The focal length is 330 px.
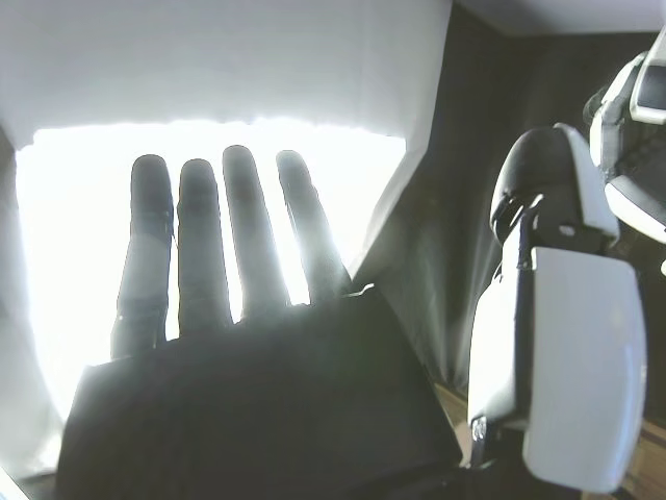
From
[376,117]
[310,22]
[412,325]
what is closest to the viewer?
[310,22]

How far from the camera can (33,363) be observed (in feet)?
1.340

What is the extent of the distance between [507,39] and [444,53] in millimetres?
173

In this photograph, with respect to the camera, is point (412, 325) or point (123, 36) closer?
point (123, 36)

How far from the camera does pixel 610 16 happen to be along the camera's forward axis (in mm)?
466

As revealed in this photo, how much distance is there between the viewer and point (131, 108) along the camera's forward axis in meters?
0.305

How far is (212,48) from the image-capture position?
1.061 ft

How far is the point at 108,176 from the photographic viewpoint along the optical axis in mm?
325

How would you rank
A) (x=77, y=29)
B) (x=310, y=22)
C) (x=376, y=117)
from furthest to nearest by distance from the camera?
(x=376, y=117) > (x=310, y=22) > (x=77, y=29)

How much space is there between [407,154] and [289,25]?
1.110ft

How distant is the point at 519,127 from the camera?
0.705 meters

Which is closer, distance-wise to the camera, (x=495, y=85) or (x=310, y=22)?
(x=310, y=22)

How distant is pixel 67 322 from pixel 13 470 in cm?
32.3

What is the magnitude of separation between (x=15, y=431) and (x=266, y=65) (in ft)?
2.052

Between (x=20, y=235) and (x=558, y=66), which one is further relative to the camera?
(x=558, y=66)

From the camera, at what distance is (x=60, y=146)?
28.6 centimetres

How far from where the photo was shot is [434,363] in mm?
1014

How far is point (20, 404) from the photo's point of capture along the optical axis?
0.440 meters

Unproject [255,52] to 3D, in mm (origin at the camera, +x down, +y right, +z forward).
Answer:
(-234, -86, 352)

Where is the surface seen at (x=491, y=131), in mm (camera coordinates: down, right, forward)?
(-295, 339, 704)

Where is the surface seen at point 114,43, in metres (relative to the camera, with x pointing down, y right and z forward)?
(-0.195, -0.191, 0.273)

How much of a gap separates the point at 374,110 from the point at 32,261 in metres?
0.479

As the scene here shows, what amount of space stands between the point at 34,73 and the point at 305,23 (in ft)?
0.895
